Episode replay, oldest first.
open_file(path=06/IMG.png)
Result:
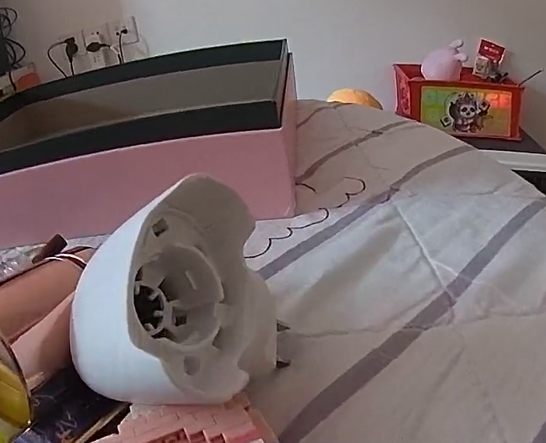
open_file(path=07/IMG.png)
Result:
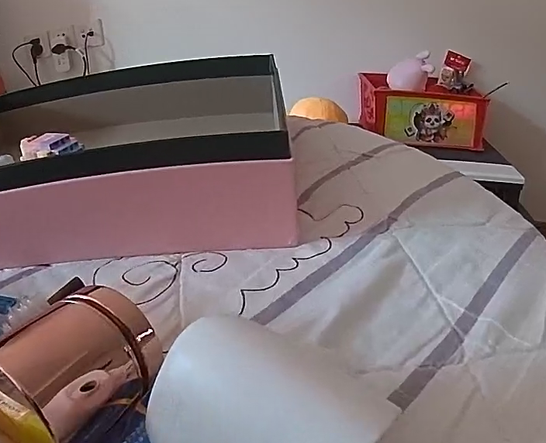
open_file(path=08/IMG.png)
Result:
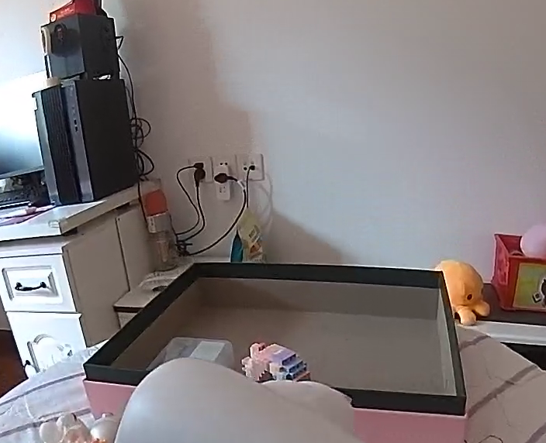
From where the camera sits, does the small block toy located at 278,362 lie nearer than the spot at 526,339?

yes

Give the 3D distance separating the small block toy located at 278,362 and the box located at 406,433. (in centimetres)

approx. 10.6 cm

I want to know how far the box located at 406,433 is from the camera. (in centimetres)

approx. 27.7 cm

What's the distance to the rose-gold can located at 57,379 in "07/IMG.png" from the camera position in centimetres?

approx. 11.8 cm

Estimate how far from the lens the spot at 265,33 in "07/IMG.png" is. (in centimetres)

approx. 132.1 cm

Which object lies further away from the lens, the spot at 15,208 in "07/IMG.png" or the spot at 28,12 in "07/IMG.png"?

the spot at 28,12 in "07/IMG.png"

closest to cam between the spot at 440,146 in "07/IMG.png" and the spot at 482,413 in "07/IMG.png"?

the spot at 482,413 in "07/IMG.png"

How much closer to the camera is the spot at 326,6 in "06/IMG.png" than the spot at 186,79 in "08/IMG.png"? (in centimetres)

24.6 cm

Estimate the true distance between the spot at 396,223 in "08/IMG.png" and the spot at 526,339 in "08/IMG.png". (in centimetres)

approx. 55.0 cm

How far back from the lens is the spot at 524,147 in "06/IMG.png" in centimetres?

approx. 116.1 cm

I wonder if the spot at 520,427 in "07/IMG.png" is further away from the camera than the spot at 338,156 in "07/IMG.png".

no

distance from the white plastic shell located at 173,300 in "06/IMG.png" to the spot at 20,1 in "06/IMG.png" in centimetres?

approx. 158.0 cm

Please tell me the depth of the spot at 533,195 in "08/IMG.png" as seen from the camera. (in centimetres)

approx. 133.1 cm

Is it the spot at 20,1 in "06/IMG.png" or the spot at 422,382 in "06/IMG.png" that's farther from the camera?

the spot at 20,1 in "06/IMG.png"

